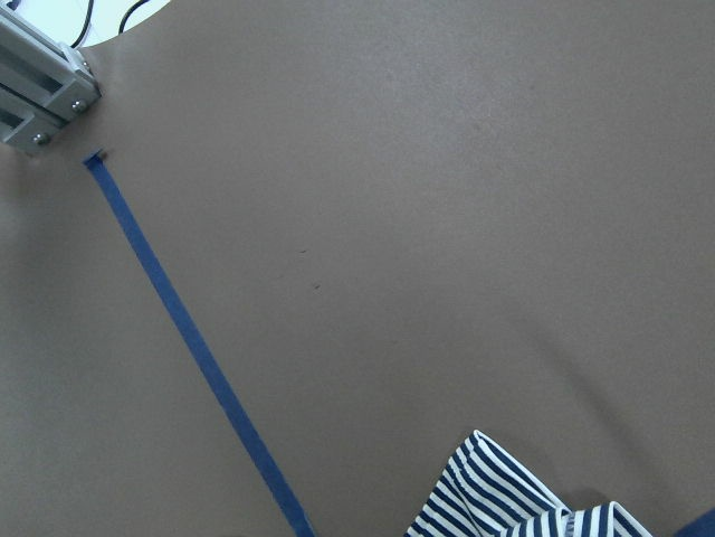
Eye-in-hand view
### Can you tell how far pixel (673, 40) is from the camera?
25.3 cm

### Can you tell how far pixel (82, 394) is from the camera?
29.5 cm

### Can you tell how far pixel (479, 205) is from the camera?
26.0 cm

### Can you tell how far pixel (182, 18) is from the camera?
32.9 cm

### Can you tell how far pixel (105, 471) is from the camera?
28.2 cm

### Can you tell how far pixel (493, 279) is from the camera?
25.2 cm

